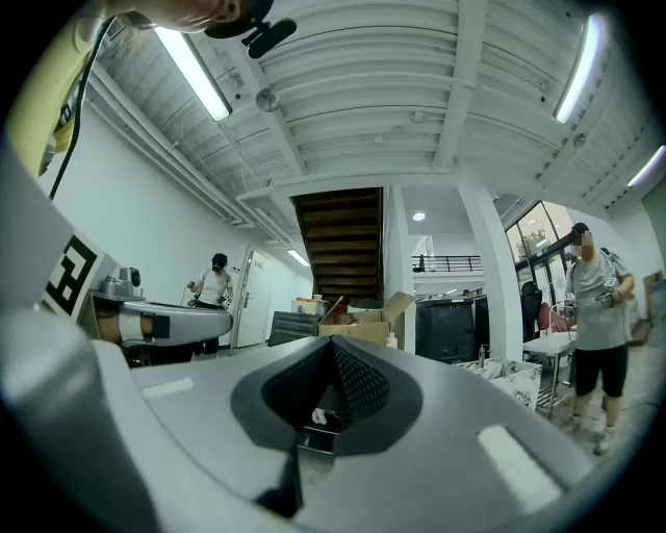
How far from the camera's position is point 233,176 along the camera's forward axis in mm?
1888

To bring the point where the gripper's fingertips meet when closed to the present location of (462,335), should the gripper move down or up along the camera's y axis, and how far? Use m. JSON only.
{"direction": "down", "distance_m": 0.627}

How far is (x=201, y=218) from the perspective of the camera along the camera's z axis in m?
1.97

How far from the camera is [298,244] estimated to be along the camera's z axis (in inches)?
137.94

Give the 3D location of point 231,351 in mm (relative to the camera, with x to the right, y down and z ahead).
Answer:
(-1825, 1601, 2292)

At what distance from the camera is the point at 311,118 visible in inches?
47.14

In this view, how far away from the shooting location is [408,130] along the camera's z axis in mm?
1238

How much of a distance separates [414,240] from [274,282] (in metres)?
5.75

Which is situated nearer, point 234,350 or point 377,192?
point 377,192

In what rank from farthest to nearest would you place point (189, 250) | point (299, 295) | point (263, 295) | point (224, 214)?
point (299, 295)
point (263, 295)
point (224, 214)
point (189, 250)

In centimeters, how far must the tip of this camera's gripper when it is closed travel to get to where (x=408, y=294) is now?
138.3

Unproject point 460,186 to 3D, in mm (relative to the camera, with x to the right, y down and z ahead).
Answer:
(1506, -892, 1468)

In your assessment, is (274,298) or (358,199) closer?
(358,199)

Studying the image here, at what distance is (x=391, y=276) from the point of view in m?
2.05

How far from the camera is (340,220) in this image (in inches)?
90.25

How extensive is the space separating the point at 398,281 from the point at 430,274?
202.97 inches

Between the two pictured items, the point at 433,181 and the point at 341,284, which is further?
the point at 341,284

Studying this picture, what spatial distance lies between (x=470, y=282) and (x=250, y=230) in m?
7.52

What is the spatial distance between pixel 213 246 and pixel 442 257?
7742 millimetres

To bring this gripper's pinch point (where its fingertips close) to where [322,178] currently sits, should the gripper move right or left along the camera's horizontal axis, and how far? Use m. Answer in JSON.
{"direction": "left", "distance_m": 0.129}

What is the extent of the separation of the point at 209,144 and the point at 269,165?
813mm

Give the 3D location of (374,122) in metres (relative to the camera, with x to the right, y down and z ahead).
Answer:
(0.394, -1.366, 1.216)

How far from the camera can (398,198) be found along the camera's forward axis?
1651 mm

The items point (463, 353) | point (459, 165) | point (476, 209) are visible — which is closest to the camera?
point (463, 353)

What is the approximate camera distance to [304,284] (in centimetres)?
522.4

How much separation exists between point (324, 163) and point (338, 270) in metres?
1.81

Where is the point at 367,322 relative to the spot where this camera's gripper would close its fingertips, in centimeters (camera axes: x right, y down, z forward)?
(35.8, 57.3, 143.9)
